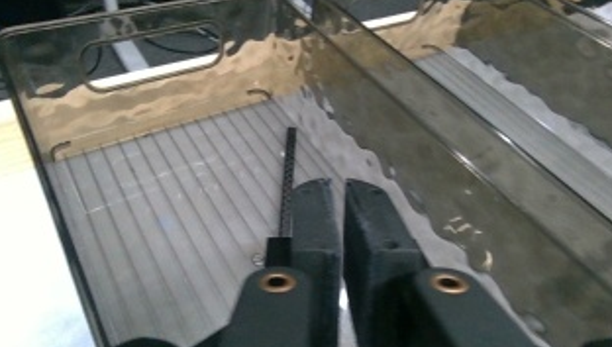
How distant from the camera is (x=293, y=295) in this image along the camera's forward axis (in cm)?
6.7

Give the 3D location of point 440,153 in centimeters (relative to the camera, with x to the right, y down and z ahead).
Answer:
(6.1, -0.9, 19.4)

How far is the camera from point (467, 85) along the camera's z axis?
14.41 inches

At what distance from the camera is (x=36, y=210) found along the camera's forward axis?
0.729 feet

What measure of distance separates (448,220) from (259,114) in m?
0.152

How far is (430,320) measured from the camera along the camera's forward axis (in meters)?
0.064

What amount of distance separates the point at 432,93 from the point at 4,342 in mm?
232

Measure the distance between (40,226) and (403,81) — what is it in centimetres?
20.9

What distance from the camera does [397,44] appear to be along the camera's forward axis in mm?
372

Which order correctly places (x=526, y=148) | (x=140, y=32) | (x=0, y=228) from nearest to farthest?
(x=0, y=228) → (x=140, y=32) → (x=526, y=148)

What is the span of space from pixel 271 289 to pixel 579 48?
0.326m

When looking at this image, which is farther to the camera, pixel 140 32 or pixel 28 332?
pixel 140 32

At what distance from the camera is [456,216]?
0.652 feet

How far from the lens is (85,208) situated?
8.99 inches

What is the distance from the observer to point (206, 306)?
200 millimetres

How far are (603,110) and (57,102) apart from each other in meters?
0.356

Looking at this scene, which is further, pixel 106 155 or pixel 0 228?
pixel 106 155

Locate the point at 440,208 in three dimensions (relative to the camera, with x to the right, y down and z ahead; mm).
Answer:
(65, 17, 205)

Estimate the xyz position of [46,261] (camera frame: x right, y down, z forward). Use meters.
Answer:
(-0.128, 0.044, 0.204)

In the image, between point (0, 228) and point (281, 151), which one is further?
point (281, 151)

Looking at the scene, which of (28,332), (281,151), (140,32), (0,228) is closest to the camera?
(28,332)

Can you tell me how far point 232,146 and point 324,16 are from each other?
0.103 metres

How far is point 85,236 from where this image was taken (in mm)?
217
